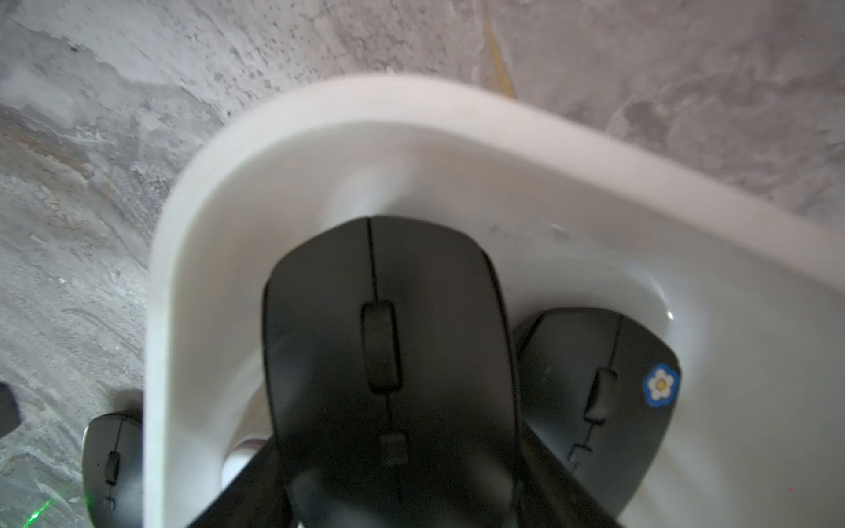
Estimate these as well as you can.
(1) need to line up on the black mouse seen at x=112, y=442, how much each way
1) left 16.0 centimeters, then down 6.7 centimeters
2) right 16.0 centimeters, then up 6.7 centimeters
3) right 16.0 centimeters, then down 6.7 centimeters
4) left 16.0 centimeters, then up 6.7 centimeters
Solution: 1
(2) Sideways adjustment for the flower-sticker mouse seen at x=661, y=380?
1) right 8.2 centimeters
2) left 8.2 centimeters
Solution: 1
(3) In the tool frame, what's the up-or-down component of the offset to the flower-sticker mouse seen at x=661, y=380 from the tool axis?
Solution: up 1.3 centimeters
(4) What forward advance puts the fingertips level with the flower-sticker mouse seen at x=661, y=380?
Solution: 0.7 centimeters
